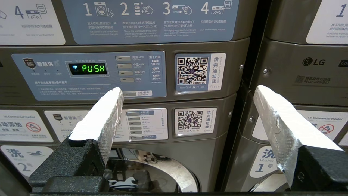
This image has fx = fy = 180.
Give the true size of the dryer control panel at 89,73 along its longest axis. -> 0.279 metres.
